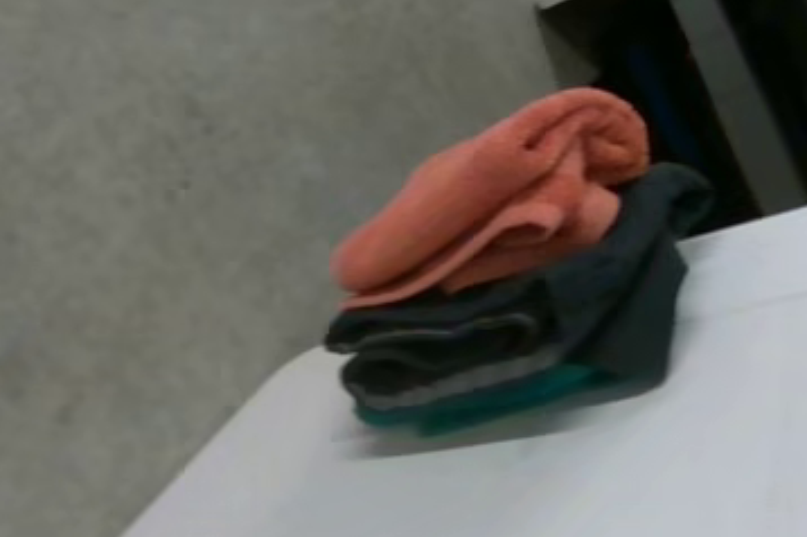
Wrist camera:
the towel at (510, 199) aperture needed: 0.086m
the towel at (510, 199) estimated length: 0.233m
